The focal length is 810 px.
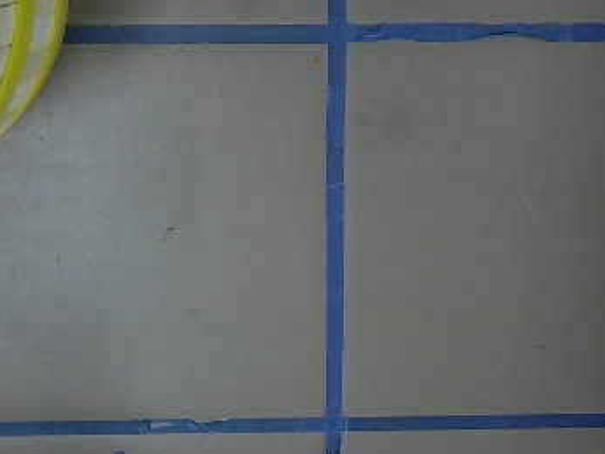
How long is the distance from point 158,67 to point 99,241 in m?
0.106

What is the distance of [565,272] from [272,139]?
186mm

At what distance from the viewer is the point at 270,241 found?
46.1 cm

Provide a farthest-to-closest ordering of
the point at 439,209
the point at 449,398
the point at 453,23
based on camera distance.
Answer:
the point at 449,398 → the point at 439,209 → the point at 453,23

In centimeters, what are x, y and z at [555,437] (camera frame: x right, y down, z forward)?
(15.7, 13.0, 50.4)

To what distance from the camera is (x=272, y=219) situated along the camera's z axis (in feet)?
1.499

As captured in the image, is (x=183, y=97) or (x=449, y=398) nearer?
(x=183, y=97)

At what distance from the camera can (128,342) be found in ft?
1.591

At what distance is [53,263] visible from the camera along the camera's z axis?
0.468 m

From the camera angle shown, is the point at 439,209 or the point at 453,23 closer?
the point at 453,23

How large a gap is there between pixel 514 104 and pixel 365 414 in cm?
20.7

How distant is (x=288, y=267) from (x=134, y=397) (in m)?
0.125

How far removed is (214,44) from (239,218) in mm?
97

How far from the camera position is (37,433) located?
0.508 metres

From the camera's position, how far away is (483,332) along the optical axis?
1.572 ft

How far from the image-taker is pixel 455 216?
17.89 inches

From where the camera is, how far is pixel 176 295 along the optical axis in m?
0.474

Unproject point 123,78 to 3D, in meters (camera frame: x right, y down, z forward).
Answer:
(-0.094, -0.079, 0.430)

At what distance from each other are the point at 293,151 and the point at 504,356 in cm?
17.8

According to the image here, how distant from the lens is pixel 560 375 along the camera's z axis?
48.9cm

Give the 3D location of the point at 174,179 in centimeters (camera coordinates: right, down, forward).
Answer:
(-7.0, -2.6, 45.0)

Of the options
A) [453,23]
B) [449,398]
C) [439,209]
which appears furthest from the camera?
[449,398]

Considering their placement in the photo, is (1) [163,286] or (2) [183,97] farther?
(1) [163,286]
